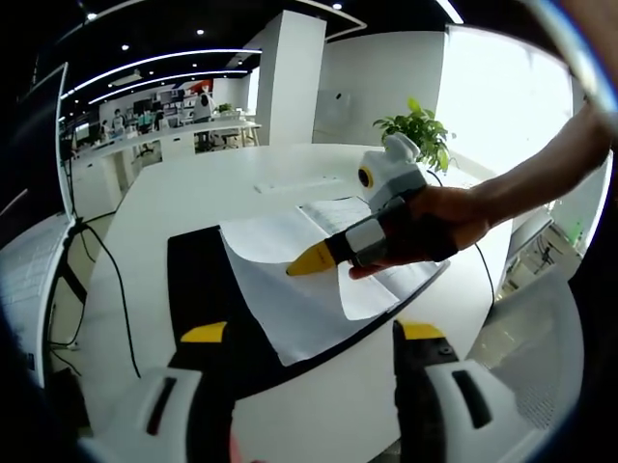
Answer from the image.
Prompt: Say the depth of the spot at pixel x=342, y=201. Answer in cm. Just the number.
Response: 52.2

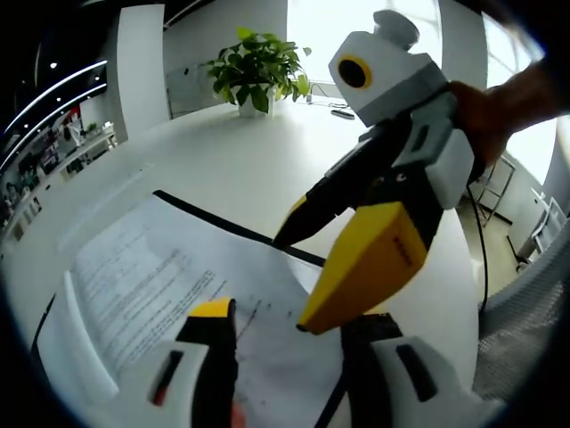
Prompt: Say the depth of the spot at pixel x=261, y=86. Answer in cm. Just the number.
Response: 49.3

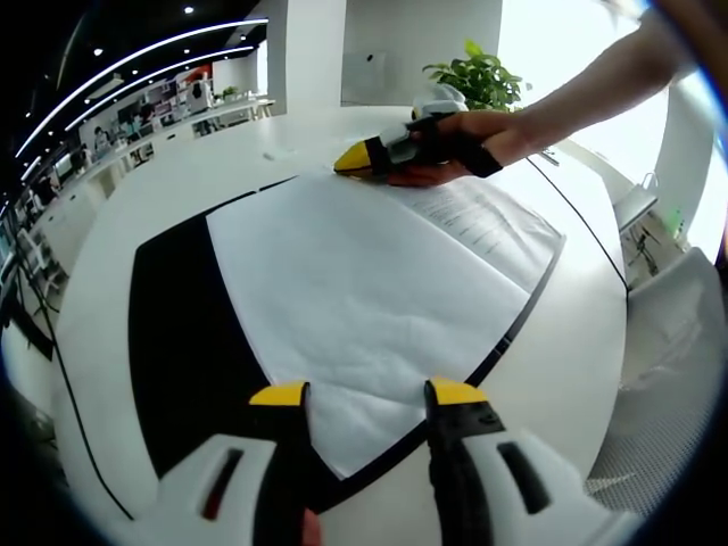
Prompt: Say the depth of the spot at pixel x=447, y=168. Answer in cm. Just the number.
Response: 25.4

